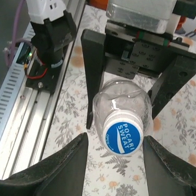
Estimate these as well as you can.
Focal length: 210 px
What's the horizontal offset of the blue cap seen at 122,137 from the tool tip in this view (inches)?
right by 0.2 inches
